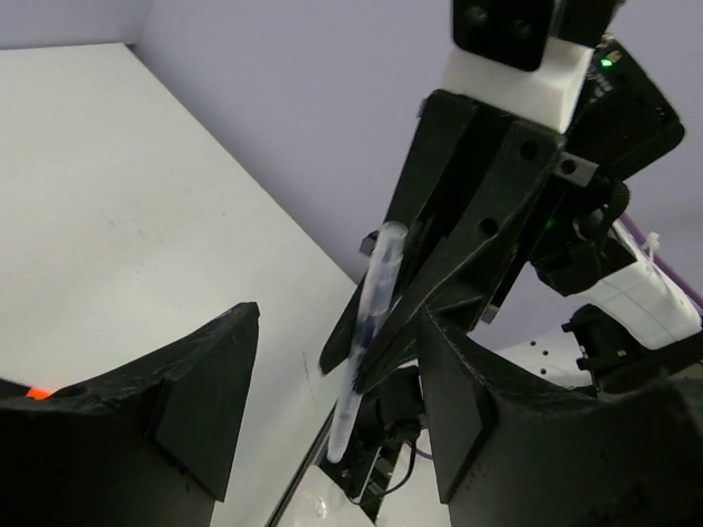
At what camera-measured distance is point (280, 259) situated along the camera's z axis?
29.38 inches

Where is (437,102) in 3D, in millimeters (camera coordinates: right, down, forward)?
(35, -66, 178)

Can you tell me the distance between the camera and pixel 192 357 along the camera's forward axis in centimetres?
9.4

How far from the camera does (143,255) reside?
579 mm

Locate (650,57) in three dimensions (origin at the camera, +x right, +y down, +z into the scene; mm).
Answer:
(393, -272, 570)

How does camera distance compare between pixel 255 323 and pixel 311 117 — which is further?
pixel 311 117

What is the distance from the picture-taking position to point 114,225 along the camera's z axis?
22.68 inches

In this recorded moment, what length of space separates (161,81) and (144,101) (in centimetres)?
12.7

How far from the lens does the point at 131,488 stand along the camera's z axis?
0.068 metres

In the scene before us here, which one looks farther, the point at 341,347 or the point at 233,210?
the point at 233,210

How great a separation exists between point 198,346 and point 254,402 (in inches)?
19.84

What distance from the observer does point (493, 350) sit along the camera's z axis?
0.876 metres

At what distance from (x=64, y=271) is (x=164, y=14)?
53.2 cm

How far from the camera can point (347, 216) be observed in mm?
840

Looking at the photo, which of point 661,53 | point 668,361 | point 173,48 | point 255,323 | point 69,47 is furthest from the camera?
point 173,48

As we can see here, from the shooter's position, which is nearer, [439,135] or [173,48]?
[439,135]

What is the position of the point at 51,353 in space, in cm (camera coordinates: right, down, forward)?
(-31.2, 9.4, 44.9)

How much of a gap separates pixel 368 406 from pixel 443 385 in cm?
54.8

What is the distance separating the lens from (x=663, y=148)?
0.782 feet

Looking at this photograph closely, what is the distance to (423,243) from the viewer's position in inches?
7.16

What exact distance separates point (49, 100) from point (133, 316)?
35.3 centimetres

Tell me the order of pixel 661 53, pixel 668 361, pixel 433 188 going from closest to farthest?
1. pixel 433 188
2. pixel 668 361
3. pixel 661 53

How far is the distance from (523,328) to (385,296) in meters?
0.754
